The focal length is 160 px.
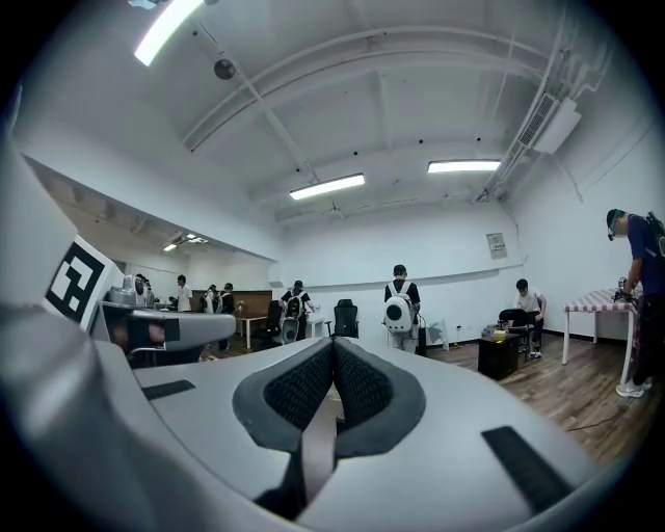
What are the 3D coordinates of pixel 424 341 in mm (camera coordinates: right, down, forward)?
(1545, 1384, 2298)

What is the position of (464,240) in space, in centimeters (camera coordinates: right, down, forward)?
(303.7, -45.0, 302.4)

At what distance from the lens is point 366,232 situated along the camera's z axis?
3885 millimetres

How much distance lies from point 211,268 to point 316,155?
6.339 metres

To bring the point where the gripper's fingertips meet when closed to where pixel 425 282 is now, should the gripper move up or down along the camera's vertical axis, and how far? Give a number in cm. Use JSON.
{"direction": "down", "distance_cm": 44.4}

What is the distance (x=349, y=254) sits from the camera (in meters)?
3.915

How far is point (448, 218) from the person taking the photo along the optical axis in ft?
10.628

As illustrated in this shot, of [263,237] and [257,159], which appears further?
[263,237]

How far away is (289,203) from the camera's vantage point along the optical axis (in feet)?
12.544

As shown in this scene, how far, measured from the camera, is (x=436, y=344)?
2.838 metres

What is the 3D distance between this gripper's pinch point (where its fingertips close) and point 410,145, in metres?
3.279

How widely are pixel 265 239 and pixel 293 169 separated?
1864 millimetres

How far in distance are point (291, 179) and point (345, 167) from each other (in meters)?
1.161

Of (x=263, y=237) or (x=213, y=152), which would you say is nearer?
(x=213, y=152)

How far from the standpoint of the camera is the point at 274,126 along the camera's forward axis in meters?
1.874

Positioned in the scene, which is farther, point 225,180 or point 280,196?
point 280,196

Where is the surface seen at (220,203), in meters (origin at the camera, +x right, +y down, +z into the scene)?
(-2.204, -1.114, 2.617)

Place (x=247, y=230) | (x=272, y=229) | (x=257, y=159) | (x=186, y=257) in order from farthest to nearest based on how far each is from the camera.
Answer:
1. (x=186, y=257)
2. (x=272, y=229)
3. (x=247, y=230)
4. (x=257, y=159)

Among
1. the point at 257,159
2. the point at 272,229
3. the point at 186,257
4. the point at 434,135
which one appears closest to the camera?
the point at 434,135

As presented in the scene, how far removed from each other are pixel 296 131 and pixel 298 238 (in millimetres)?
2846

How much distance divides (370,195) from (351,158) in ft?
3.783

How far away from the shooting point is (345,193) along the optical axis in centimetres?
353.4

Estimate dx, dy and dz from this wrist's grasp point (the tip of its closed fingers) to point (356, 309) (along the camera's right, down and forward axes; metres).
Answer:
(0.548, 1.081, 3.425)

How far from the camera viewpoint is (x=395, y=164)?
2680mm

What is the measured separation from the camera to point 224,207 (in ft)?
8.899

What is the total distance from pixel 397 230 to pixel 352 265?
4.548ft

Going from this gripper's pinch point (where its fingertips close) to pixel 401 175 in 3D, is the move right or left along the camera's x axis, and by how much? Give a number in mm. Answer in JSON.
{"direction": "right", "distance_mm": 1417}
